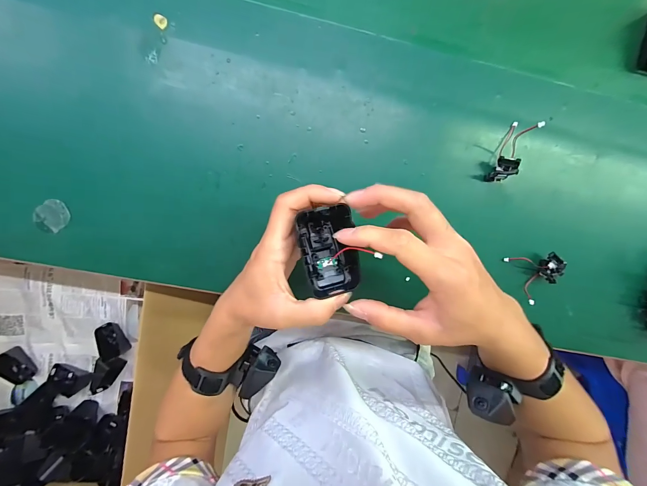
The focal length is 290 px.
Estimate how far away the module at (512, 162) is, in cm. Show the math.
Edge pixels: (483, 180), (545, 122)
True size ≈ 9.2 cm
Size in the image = √((545 − 483)² + (180 − 122)²) = 85 px
Distance = focal length × true size ÷ size in the image = 290 × 9.2 ÷ 85 = 31.4 cm
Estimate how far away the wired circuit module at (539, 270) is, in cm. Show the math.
Edge pixels: (505, 257), (534, 305)
True size ≈ 6.4 cm
Size in the image = √((534 − 505)² + (305 − 257)²) = 56 px
Distance = focal length × true size ÷ size in the image = 290 × 6.4 ÷ 56 = 33.1 cm
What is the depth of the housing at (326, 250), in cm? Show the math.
Edge pixels: (319, 207), (340, 294)
True size ≈ 7.2 cm
Size in the image = √((340 − 319)² + (294 − 207)²) = 89 px
Distance = focal length × true size ÷ size in the image = 290 × 7.2 ÷ 89 = 23.5 cm
